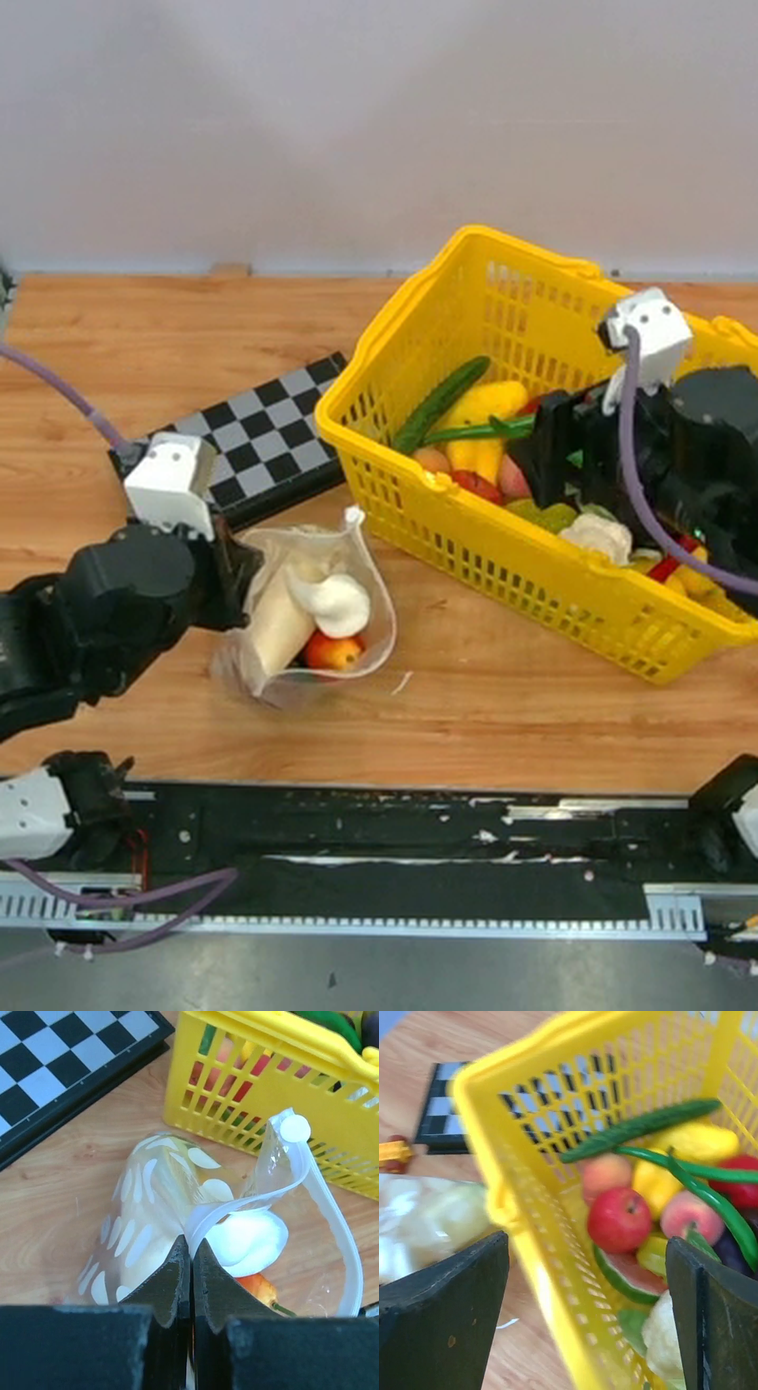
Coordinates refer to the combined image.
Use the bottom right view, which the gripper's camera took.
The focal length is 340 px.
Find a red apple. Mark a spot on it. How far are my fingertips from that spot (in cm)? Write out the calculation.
Where the fingertips would meet: at (586, 1239), depth ≈ 14.9 cm
Red apple: at (617, 1218), depth ≈ 37.4 cm
Ahead = object depth − fingertip depth = 37.4 − 14.9 = 22.5 cm
Right of the fingertips ≈ 2.6 cm
Down from the fingertips ≈ 0.4 cm
Total distance = √(ahead² + right² + down²) = √(22.5² + 2.6² + 0.4²) = 22.7 cm
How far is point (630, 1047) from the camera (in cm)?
33.9
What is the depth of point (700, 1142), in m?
0.444
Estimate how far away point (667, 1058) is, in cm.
37.4
